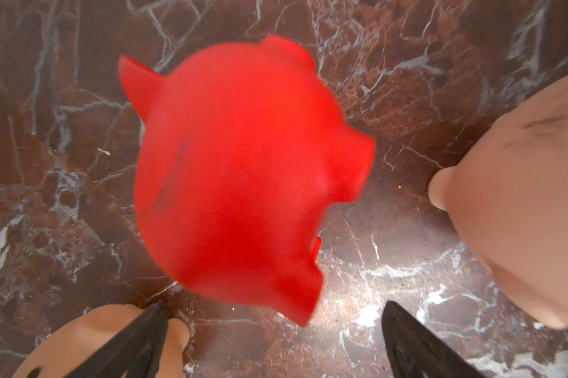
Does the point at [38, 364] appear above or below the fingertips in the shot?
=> below
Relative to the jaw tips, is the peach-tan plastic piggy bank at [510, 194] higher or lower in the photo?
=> higher
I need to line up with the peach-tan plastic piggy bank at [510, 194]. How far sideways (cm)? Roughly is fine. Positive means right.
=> 10
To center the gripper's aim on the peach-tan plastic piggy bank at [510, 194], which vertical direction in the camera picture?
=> up
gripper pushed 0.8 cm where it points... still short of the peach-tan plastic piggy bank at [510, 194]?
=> yep
